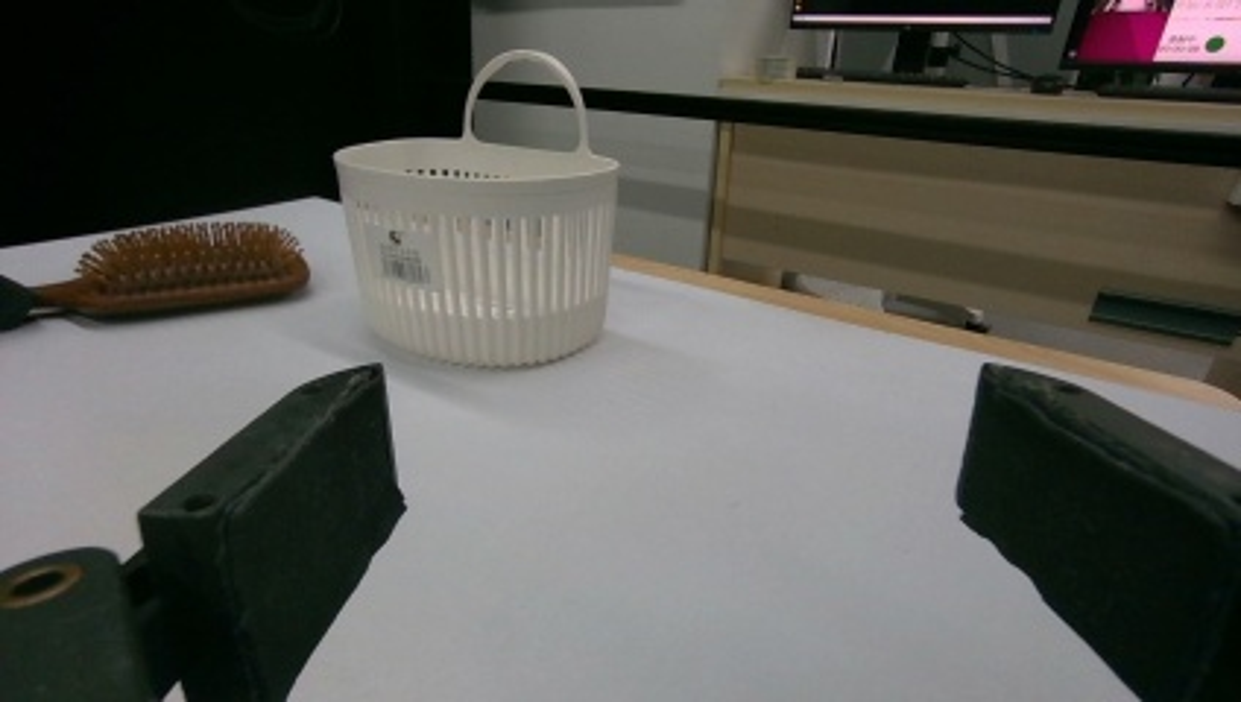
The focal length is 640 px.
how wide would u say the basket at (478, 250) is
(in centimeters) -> 14.5 centimeters
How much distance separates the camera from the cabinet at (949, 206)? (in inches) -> 50.6 inches
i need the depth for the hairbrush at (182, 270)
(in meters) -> 0.398 meters
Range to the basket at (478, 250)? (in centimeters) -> 30.8 centimeters
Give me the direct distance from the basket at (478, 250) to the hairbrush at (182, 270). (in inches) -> 8.9 inches
